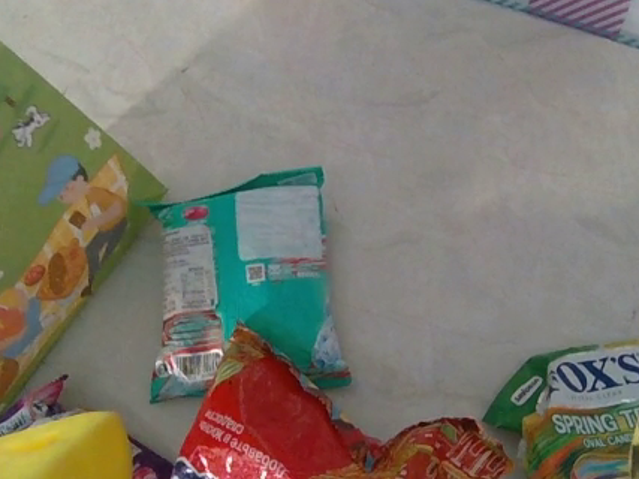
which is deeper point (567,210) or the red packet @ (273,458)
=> Probably point (567,210).
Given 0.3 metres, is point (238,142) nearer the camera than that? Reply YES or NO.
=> NO.
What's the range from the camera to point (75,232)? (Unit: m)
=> I'd say 0.388 metres.
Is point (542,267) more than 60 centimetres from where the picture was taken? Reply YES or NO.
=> NO.
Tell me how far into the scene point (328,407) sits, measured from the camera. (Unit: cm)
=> Depth: 32.3 centimetres.
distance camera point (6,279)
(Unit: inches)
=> Looks like 14.0 inches.
